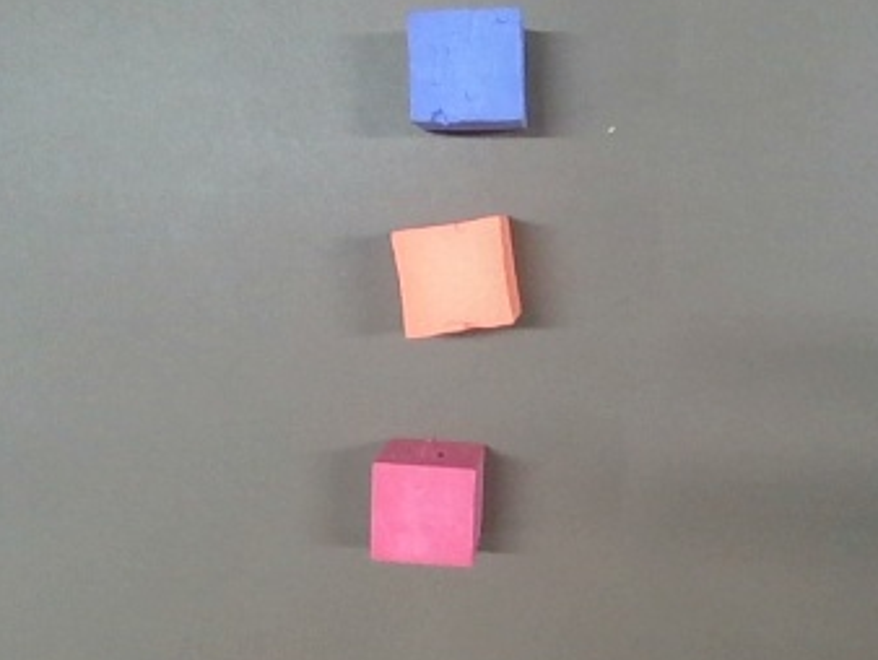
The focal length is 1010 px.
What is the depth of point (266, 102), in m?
0.60
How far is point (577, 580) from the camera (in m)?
0.64
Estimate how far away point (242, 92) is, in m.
0.60
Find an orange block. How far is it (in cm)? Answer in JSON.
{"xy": [458, 287], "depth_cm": 55.6}
